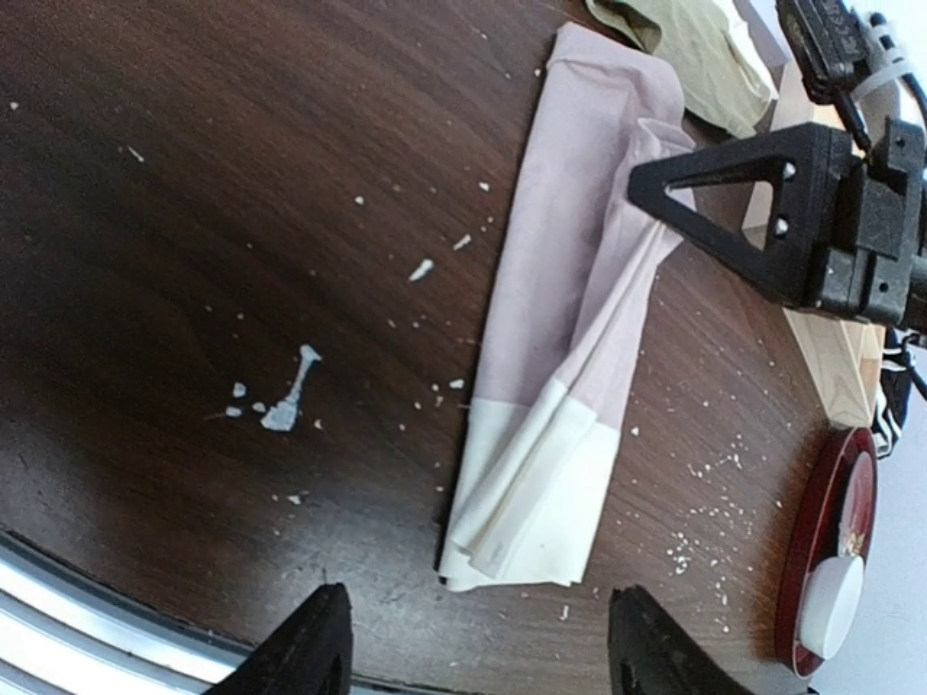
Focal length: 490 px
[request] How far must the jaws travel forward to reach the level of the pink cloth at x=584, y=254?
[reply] 15.5 centimetres more.
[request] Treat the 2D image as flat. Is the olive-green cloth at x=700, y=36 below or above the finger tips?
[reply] The olive-green cloth at x=700, y=36 appears above the finger tips in the 2D image.
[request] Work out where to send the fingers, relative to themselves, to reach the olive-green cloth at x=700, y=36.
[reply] 17.5 centimetres to the right, 19.7 centimetres up and 33.1 centimetres forward from the fingertips.
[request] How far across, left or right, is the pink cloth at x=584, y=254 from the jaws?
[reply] It comes to 4.6 centimetres to the right.
